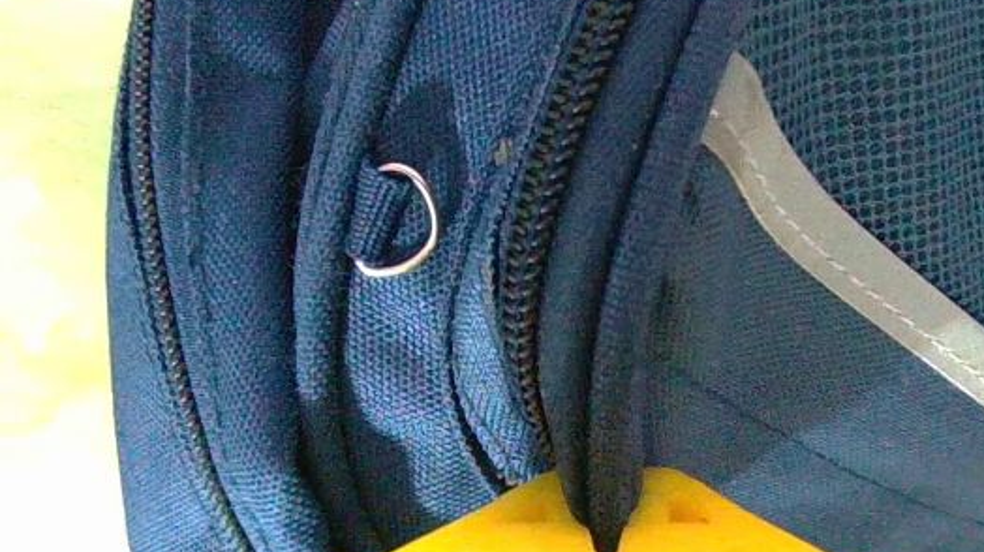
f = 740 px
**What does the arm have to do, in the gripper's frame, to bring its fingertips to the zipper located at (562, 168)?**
Left 0.6 cm, then up 3.9 cm, then forward 0.8 cm

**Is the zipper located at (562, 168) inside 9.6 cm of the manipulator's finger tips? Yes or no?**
Yes

